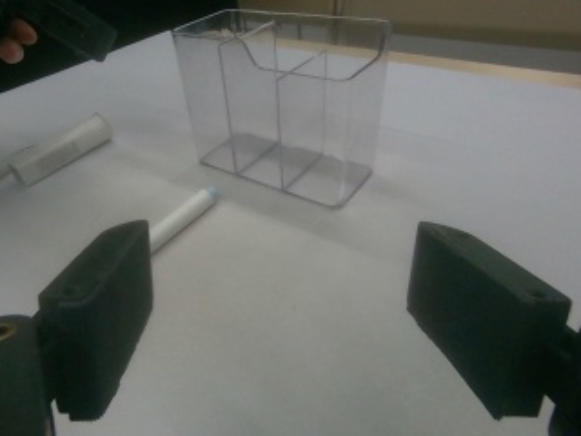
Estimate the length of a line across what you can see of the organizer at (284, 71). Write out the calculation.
Physical size: about 13.1 cm
Opposite edges: (188, 101), (378, 114)
Size in pixels = sqrt((378 - 188)^2 + (114 - 101)^2) = 190 px
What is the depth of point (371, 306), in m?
0.200
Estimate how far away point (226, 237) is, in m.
0.251
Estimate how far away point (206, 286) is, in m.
0.221
